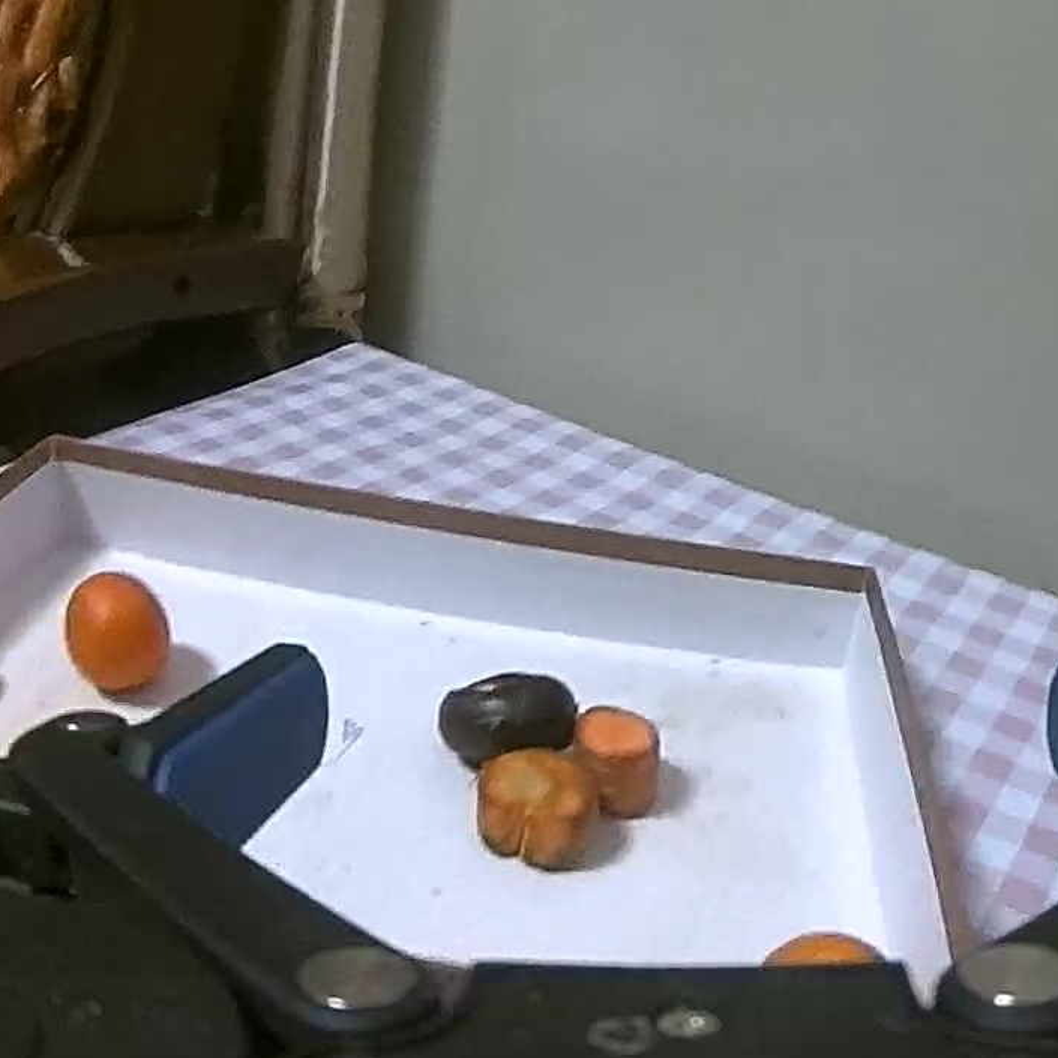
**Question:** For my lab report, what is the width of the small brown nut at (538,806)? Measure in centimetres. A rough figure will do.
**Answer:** ~3 centimetres.

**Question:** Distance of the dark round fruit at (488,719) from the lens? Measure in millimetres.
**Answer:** ~319 millimetres.

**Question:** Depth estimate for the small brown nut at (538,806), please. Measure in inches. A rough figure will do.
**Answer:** ~12 inches.

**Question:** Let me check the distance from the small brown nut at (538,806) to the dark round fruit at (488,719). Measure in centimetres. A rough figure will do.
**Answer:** ~4 centimetres.

